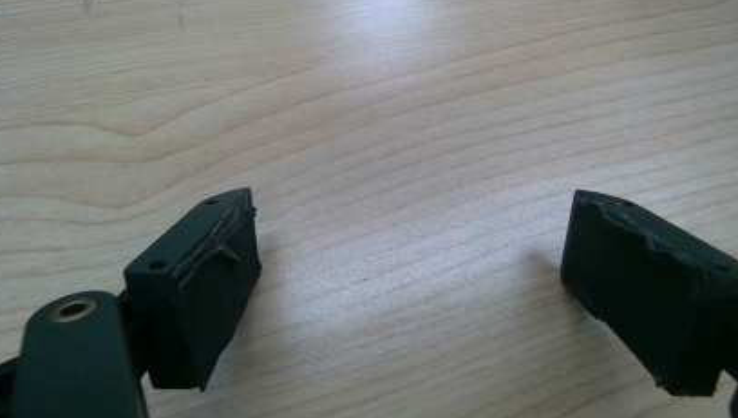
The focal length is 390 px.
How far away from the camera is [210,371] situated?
6.8 cm

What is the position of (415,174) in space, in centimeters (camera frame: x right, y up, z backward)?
(1.3, 1.0, -11.3)

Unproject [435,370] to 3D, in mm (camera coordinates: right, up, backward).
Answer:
(15, -37, -90)

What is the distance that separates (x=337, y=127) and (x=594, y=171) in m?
0.077

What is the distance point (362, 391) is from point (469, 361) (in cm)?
2.6

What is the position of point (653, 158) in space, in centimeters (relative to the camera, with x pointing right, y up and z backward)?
(8.5, 1.5, -11.5)

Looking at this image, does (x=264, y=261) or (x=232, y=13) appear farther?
(x=232, y=13)

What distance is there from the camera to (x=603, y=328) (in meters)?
0.094

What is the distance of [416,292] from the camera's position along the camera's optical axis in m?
0.098

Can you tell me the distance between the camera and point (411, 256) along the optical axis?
0.103 m

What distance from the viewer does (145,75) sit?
131 millimetres

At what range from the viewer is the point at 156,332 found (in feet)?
0.204

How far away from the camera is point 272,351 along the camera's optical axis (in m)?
0.092

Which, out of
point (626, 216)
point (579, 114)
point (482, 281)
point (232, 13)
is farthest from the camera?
point (232, 13)

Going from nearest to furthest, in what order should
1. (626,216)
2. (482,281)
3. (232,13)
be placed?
(626,216)
(482,281)
(232,13)

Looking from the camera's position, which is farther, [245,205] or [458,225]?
[458,225]

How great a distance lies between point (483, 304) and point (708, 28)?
0.446 feet

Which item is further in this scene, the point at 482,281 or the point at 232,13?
the point at 232,13

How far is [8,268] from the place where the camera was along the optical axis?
0.102 metres

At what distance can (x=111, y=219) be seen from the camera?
10.8 cm

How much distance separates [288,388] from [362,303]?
25 mm

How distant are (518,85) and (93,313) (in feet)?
0.415

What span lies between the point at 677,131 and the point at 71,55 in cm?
20.2
